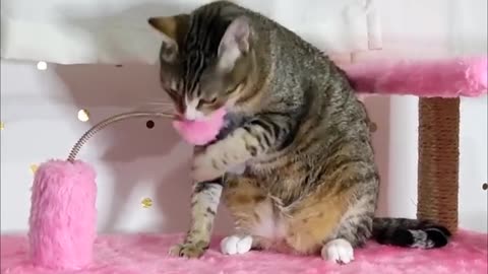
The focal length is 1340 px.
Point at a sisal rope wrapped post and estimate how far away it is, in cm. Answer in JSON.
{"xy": [438, 160], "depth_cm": 206.4}
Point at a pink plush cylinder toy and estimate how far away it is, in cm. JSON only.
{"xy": [63, 215], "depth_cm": 175.4}
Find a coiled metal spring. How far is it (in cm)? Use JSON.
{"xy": [108, 123], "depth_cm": 190.1}
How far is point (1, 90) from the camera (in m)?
2.085
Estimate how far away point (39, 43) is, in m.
1.965
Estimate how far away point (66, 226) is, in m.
1.757
